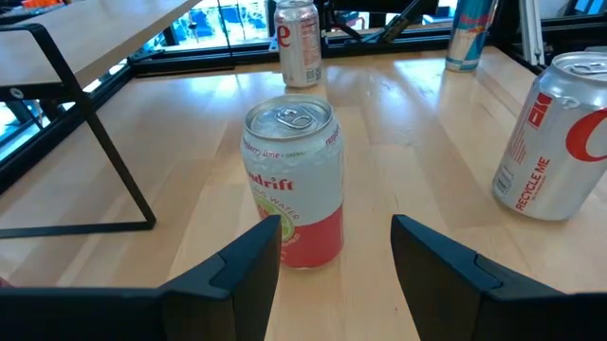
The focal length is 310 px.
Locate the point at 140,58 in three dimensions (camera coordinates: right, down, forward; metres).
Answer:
(-0.336, -0.235, 0.618)

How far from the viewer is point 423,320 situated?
82 mm

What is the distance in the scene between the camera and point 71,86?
0.20 metres

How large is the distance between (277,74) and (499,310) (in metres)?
0.55

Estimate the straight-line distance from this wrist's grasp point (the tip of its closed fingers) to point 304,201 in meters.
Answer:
0.08

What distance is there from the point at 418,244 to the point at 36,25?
24.0 cm

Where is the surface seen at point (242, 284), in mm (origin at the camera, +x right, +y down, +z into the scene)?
(-13, 23, 62)

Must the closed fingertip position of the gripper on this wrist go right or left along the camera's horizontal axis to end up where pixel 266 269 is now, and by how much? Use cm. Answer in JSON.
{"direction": "left", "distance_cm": 2.1}

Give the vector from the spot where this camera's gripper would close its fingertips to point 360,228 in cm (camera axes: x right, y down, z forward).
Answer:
(3.8, 2.9, 15.9)

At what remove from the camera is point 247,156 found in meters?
0.18

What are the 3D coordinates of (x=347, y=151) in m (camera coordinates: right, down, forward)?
(0.048, -0.027, 0.357)

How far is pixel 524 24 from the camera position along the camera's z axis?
20.01 inches

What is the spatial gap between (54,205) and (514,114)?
0.55 m

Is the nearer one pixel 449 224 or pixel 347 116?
pixel 449 224

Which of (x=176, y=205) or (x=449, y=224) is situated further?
(x=176, y=205)

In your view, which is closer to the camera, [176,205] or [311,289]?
[311,289]

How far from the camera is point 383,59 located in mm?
569

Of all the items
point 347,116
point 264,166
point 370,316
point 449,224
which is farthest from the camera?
point 347,116

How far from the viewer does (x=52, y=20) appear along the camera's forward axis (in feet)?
1.15

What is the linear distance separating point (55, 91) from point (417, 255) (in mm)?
243

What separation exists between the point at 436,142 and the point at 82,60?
348 millimetres

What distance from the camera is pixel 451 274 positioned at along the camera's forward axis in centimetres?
6.8

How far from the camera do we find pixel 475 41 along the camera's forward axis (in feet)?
1.54

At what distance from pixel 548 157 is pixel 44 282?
0.41 meters

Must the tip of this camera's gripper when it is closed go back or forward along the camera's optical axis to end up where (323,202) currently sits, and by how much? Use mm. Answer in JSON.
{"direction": "forward", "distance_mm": 82}

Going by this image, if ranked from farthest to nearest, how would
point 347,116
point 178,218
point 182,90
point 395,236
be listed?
point 182,90
point 347,116
point 178,218
point 395,236

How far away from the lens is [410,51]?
588mm
